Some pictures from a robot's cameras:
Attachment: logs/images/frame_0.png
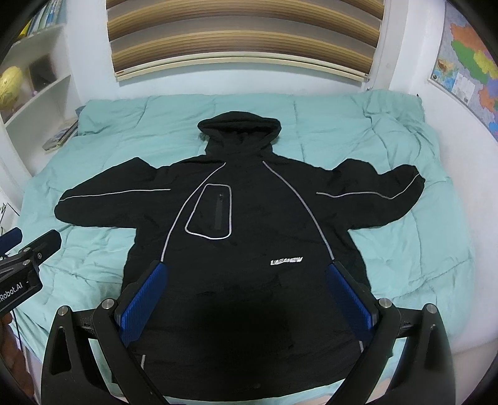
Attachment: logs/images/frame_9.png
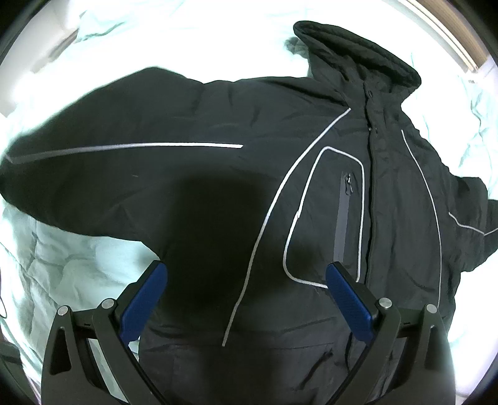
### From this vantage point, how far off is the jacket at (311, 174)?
It's roughly 21.4 cm from the lens.

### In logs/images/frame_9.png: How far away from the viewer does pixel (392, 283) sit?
Approximately 19.8 cm.

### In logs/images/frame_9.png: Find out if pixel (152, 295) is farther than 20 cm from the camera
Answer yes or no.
No

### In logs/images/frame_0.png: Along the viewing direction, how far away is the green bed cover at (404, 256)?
It's roughly 42.2 cm from the lens.

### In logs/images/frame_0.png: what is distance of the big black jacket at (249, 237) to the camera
Maybe 44.7 cm.

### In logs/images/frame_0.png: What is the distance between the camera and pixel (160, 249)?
Pixel (160, 249) sits about 39.9 cm away.

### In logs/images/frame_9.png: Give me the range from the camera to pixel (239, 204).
I'd say 19.7 cm.

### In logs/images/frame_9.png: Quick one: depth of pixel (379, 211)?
Somewhere near 21.5 cm.

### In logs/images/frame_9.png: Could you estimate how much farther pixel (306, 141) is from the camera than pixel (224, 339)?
That's about 5.4 cm.

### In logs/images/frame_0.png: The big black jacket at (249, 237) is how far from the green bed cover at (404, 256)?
approx 47.0 cm

